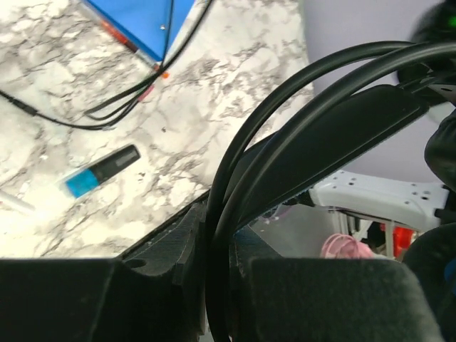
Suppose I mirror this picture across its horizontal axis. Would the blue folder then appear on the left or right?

left

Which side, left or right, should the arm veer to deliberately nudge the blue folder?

left

